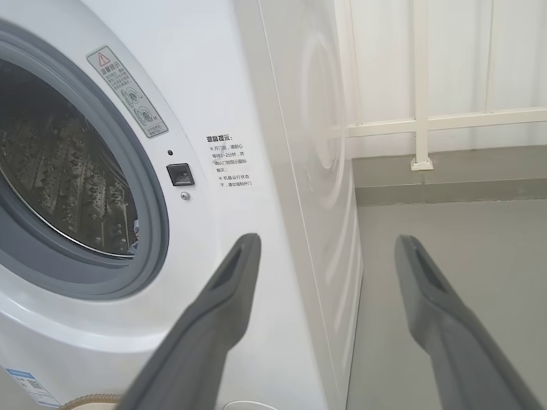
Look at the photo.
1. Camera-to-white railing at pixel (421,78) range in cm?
83.3 centimetres
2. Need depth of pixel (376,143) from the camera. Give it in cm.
102.5 centimetres
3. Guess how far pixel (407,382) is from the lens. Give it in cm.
54.4 centimetres
